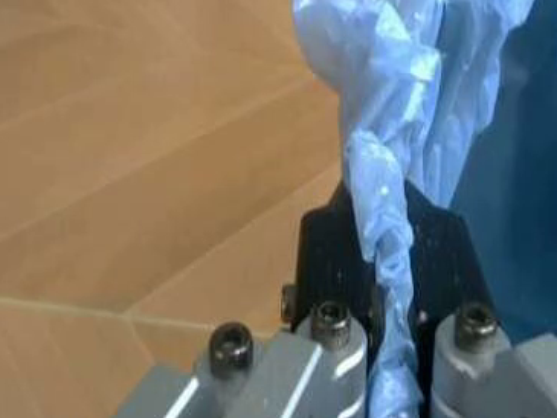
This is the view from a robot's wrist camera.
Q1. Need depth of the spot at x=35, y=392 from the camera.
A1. 459 millimeters.

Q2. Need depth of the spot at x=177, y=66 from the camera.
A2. 756 millimeters.

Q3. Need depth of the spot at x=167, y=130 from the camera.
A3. 673 millimeters.

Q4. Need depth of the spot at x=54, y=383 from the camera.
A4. 466 millimeters.

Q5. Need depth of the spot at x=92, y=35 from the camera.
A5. 768 millimeters.

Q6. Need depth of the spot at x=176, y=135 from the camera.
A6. 670 millimeters.

